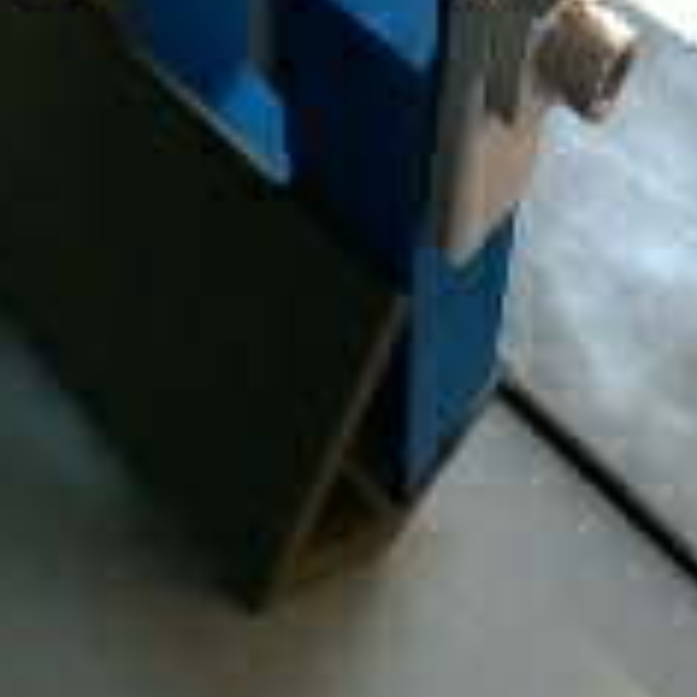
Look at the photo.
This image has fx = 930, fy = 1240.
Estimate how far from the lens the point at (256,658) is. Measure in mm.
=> I'd estimate 149 mm.
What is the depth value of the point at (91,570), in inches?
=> Close to 5.5 in.
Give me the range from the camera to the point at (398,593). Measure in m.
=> It's about 0.196 m away.
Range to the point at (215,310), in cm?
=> Roughly 16.1 cm from the viewpoint.
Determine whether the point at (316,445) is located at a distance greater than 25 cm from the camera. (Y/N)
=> N
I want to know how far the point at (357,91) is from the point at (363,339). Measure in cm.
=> About 3.3 cm apart.
